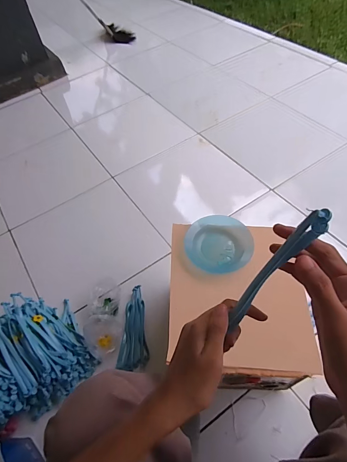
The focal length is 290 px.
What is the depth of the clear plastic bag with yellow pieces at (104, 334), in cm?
72.5
